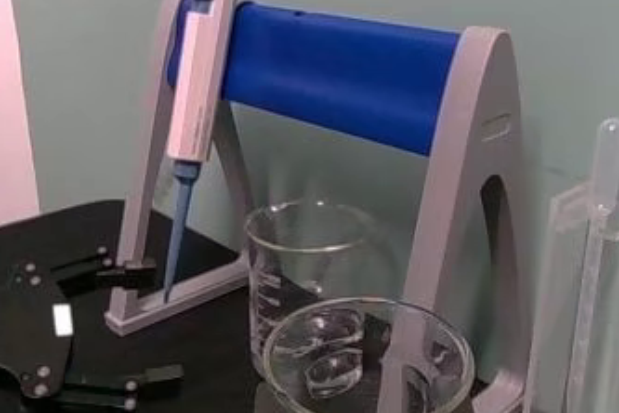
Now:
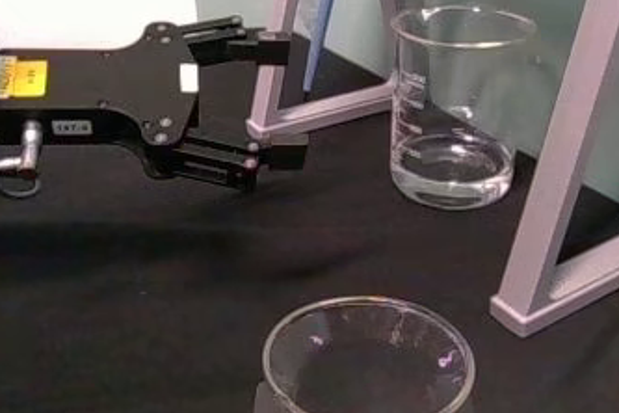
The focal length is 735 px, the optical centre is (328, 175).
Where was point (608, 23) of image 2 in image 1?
[436, 247]
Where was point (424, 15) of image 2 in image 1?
[273, 211]
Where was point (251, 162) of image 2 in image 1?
[131, 403]
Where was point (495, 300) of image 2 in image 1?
out of view
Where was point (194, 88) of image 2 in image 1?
[68, 330]
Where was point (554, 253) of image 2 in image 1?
out of view
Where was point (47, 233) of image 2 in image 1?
out of view
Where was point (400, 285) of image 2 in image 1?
out of view
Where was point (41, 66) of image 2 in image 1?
out of view
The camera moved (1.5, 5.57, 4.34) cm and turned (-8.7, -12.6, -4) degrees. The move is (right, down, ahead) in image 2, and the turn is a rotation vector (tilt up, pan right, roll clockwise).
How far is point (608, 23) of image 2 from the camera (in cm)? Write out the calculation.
Match in image 1: (436, 247)
Lens distortion: small
Without the rotation = (436, 247) rotated by (8.7, 12.6, 4) degrees = (607, 149)
Disparity in y = 149 - 23 = 126 px
Pixels from centre = 149 - 175 = -26 px
Depth = (focal length · move down - pixels from centre · move ahead) / disparity = (735 · 5.57 - (-26) · 4.34) / 126 = (4093.95 - (-112.84)) / 126 = 4206.79 / 126 = 33.4 cm
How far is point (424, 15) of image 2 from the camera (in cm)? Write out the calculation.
Match in image 1: (273, 211)
Lens distortion: small
Without the rotation = (273, 211) rotated by (8.7, 12.6, 4) degrees = (437, 100)
Disparity in y = 100 - 15 = 85 px
Pixels from centre = 100 - 175 = -75 px
Depth = (focal length · move down - pixels from centre · move ahead) / disparity = (735 · 5.57 - (-75) · 4.34) / 85 = (4093.95 - (-325.5)) / 85 = 4419.45 / 85 = 52.0 cm
